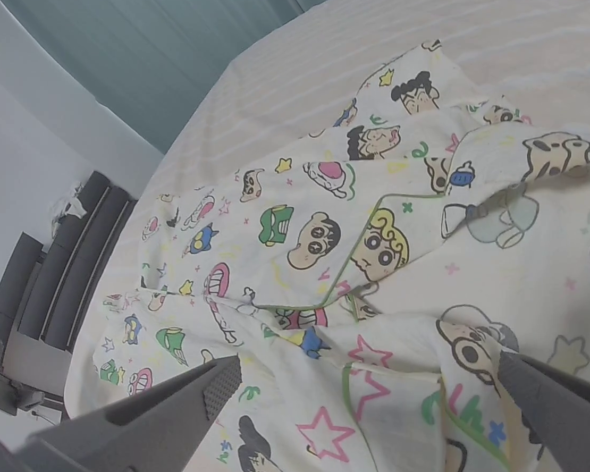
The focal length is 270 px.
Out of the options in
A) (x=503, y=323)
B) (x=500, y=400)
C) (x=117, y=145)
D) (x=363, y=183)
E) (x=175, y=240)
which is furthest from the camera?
(x=117, y=145)

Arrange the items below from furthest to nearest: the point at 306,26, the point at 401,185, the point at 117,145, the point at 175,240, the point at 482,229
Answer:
the point at 117,145
the point at 306,26
the point at 175,240
the point at 401,185
the point at 482,229

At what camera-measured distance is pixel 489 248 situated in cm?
13.5

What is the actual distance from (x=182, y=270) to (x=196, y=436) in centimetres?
29.2

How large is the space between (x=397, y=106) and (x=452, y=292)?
176 mm

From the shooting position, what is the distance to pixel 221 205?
0.36 m

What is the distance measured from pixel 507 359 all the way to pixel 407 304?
85mm

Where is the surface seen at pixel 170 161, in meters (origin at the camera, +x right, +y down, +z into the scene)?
(-0.356, -0.203, 0.755)

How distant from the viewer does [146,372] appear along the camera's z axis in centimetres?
27.2

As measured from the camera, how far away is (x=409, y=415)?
0.332ft

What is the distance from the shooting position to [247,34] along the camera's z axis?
1.37 metres

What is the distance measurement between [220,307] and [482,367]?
195mm

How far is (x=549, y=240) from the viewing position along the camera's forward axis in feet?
0.36

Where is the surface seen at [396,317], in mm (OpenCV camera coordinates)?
(49, 42, 129)

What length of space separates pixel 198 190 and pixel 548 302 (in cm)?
43.7

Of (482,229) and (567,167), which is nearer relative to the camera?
(567,167)

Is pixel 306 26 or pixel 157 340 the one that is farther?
pixel 306 26

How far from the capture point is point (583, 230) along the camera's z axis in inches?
3.93

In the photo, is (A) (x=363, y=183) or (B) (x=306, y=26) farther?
(B) (x=306, y=26)

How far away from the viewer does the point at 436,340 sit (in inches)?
4.37

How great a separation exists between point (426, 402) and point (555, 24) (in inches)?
15.49

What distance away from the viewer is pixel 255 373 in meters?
0.17

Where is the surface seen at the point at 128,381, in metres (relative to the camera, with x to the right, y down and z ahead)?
(-0.193, 0.161, 0.277)
